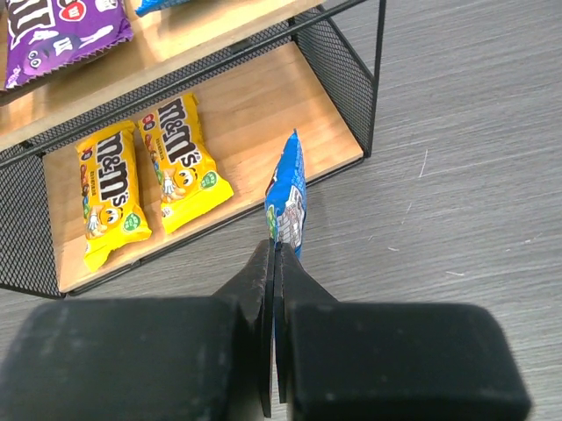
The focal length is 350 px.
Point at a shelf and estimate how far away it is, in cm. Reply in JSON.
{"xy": [263, 114], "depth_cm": 31.9}
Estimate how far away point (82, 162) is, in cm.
31.0
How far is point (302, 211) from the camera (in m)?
0.164
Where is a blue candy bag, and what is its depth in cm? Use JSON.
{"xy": [287, 197], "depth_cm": 15.6}
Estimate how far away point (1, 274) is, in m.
0.245
